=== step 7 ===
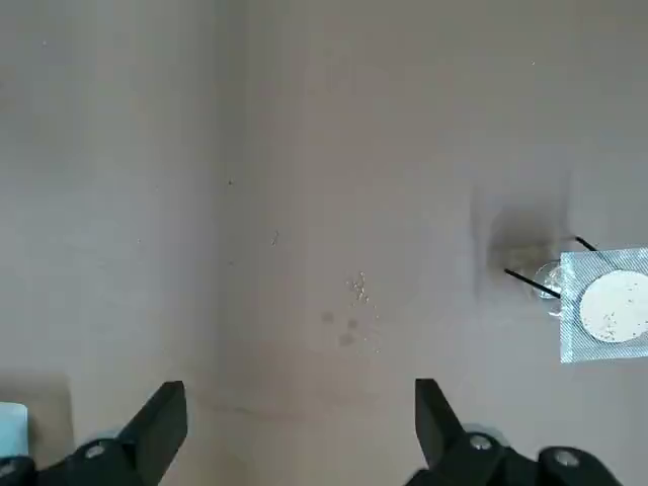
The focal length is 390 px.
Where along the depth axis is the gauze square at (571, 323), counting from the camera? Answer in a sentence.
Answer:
From the look of it, the gauze square at (571, 323) is 42.3cm from the camera.
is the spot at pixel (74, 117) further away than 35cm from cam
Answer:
Yes.
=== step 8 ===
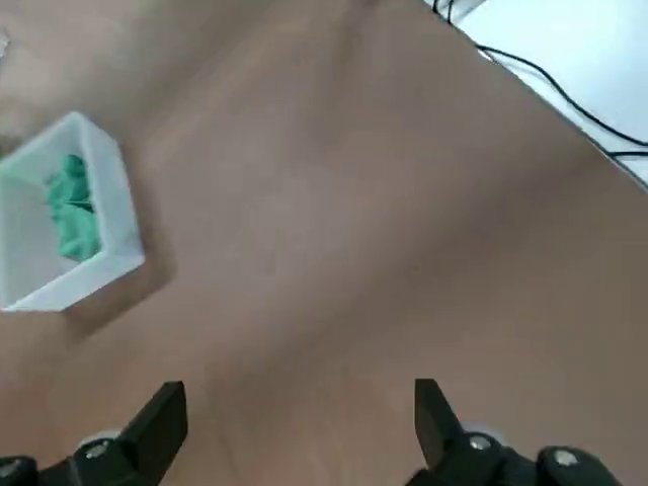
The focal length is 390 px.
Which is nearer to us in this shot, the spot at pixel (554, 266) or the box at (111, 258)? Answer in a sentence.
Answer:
For the spot at pixel (554, 266) versus the box at (111, 258), closer to the camera is the spot at pixel (554, 266).
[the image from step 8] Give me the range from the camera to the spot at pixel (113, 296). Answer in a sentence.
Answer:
The distance between the lens and the spot at pixel (113, 296) is 73.3cm.
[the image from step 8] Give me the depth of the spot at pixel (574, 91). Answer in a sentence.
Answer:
From the lens, the spot at pixel (574, 91) is about 51.1cm away.
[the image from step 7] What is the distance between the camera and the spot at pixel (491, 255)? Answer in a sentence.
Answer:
From the look of it, the spot at pixel (491, 255) is 53.6cm from the camera.
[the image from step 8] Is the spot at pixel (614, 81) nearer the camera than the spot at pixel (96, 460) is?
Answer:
No.
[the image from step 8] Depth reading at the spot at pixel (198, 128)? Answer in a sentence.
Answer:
The camera sees the spot at pixel (198, 128) at a depth of 75.2cm.
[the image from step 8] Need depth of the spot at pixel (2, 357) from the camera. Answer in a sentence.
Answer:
The camera is separated from the spot at pixel (2, 357) by 81.0cm.
